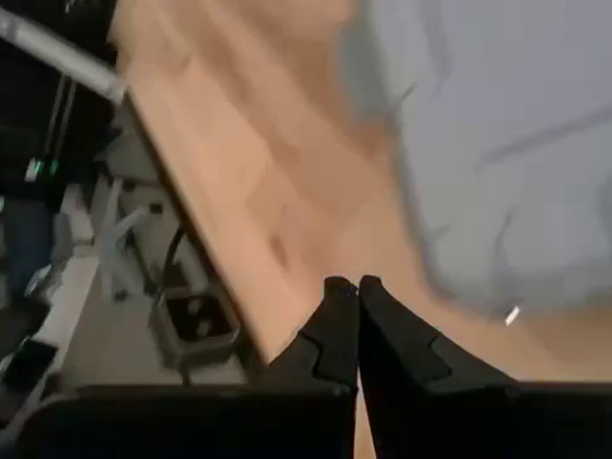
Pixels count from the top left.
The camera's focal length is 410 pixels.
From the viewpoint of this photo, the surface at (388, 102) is 200 millimetres away.
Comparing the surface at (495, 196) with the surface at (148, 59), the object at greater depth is the surface at (148, 59).
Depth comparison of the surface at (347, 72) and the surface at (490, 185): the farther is the surface at (347, 72).
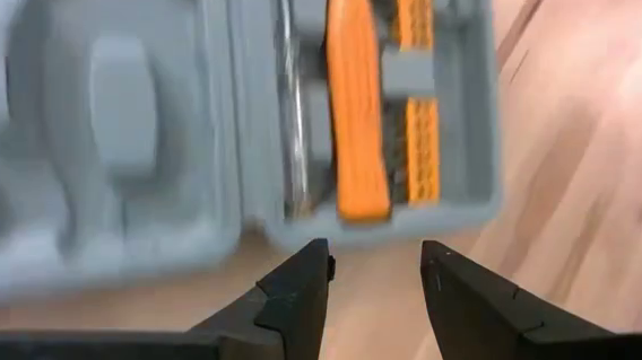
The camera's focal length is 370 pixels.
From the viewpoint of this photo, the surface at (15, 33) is 131 millimetres away.
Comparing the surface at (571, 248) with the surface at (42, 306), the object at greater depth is the surface at (571, 248).
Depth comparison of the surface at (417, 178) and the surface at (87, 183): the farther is the surface at (417, 178).
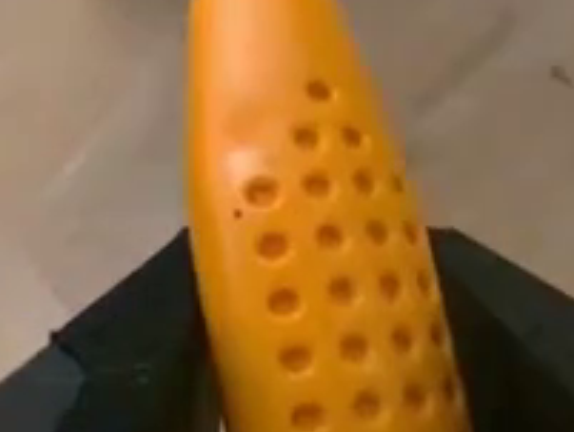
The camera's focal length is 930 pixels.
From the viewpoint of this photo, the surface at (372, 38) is 145 millimetres away.
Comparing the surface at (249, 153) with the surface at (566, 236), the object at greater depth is the surface at (566, 236).
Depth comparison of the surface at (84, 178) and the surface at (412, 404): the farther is the surface at (84, 178).
